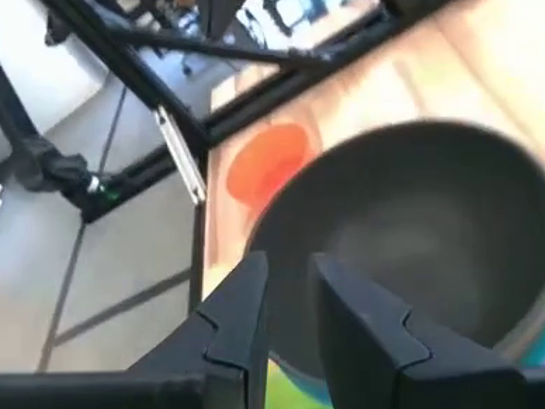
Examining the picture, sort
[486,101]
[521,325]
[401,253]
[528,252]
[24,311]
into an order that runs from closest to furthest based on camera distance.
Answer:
[521,325]
[528,252]
[401,253]
[486,101]
[24,311]

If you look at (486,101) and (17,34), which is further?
(17,34)

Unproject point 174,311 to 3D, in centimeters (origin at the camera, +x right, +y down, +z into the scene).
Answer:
(-40.1, 43.5, 187.3)

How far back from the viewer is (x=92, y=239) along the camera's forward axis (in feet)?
8.813

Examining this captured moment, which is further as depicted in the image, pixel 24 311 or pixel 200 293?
pixel 24 311

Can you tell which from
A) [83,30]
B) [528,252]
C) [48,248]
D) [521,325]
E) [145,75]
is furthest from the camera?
[48,248]

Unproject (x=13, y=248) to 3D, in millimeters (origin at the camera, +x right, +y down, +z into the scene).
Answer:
(-1917, 322, 3313)

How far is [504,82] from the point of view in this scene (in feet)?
1.539

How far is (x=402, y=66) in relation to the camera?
58.2 centimetres

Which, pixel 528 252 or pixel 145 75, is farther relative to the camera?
pixel 145 75

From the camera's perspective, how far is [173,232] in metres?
2.243

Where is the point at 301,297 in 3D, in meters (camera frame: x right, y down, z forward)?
(0.015, 0.050, 0.249)

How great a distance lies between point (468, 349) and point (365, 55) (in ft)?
2.066

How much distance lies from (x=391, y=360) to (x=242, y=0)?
287 mm

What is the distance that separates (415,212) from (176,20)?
1596 millimetres

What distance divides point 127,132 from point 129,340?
1742mm

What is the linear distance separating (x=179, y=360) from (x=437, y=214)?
221mm

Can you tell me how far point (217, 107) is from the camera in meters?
0.792

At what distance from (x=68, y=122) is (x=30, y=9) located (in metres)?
1.015

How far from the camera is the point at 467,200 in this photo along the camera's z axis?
0.796 feet

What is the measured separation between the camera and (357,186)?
267mm

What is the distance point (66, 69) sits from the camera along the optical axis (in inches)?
150.90

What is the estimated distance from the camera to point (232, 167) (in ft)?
1.912
